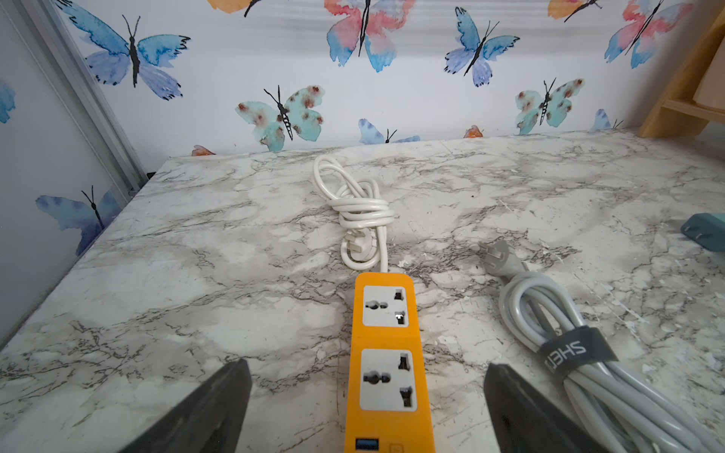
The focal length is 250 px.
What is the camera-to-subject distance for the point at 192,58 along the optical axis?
38.1 cm

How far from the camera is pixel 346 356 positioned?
20.1 cm

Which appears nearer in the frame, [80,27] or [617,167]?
[80,27]

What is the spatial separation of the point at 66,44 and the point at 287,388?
0.503 meters

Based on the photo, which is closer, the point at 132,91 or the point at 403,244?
the point at 403,244

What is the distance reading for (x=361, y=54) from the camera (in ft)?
1.411

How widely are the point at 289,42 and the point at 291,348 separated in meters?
0.419

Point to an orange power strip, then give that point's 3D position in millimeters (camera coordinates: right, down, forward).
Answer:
[389, 353], at (15, 78, 171)

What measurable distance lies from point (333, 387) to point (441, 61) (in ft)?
1.659

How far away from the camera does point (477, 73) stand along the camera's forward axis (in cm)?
48.2

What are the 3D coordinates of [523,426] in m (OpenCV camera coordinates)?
(0.045, 0.052, 0.073)

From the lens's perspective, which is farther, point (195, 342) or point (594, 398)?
point (195, 342)

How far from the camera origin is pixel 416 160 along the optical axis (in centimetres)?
46.2

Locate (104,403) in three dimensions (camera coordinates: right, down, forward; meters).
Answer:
(-0.179, 0.111, 0.174)

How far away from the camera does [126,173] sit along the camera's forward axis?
0.419 m

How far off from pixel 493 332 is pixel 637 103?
69.1 cm

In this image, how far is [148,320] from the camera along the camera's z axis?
219 millimetres

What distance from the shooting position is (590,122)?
0.574m
